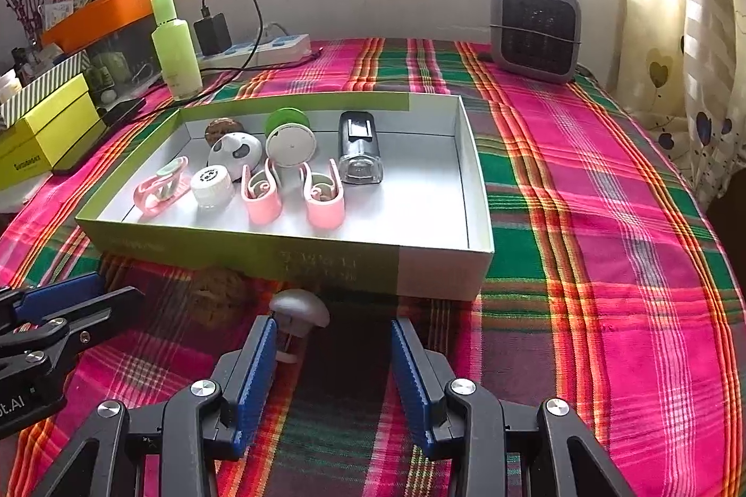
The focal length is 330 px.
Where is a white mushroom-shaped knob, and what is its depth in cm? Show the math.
Pixel: (297, 309)
Opposite edges: (291, 289), (308, 332)
Size in pixels = sqrt((308 - 291)^2 + (332 - 289)^2) = 46 px
Actual size: about 1.9 cm
Depth = focal length * actual size / size in pixels = 330 * 1.9 / 46 = 13.6 cm
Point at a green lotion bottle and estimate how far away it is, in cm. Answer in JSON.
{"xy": [173, 43], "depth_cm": 32.3}
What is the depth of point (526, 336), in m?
0.123
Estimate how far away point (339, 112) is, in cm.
23.4
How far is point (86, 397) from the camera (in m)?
0.125
